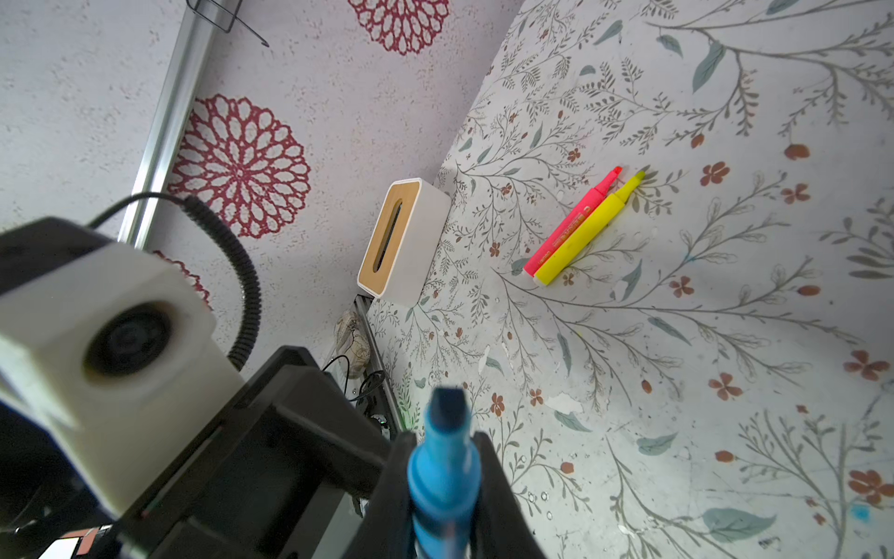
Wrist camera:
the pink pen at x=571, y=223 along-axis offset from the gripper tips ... 0.212 m
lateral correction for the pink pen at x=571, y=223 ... right
